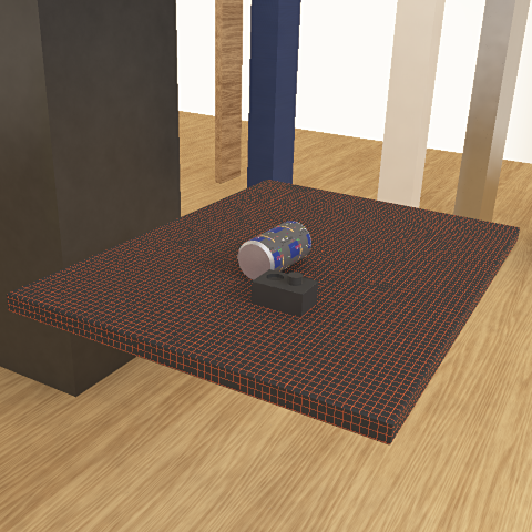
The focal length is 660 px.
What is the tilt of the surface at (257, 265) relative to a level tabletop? 90°.
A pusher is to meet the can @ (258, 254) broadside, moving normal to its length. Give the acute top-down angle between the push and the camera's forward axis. 57°.
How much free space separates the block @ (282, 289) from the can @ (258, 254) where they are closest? 1.3 centimeters.
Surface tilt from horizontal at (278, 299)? 90°.
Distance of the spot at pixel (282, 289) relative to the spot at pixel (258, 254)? 9.9 centimeters.
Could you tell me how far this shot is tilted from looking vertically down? 67°.
